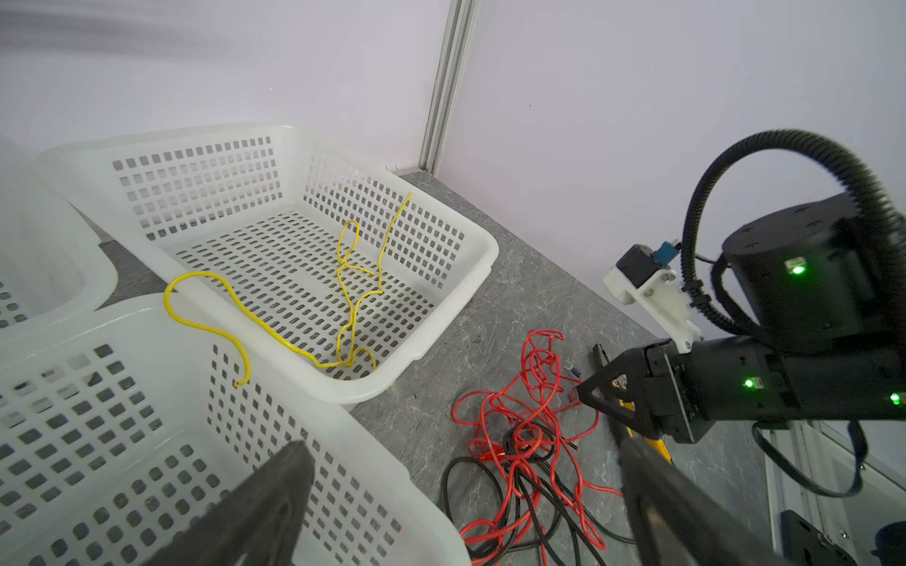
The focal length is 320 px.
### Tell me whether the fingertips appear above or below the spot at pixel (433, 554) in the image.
The fingertips appear above the spot at pixel (433, 554) in the image.

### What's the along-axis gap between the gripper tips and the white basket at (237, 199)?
Around 34.6cm forward.

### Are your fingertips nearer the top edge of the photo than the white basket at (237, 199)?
No.

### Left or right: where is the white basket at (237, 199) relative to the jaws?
Going by the photo, left.

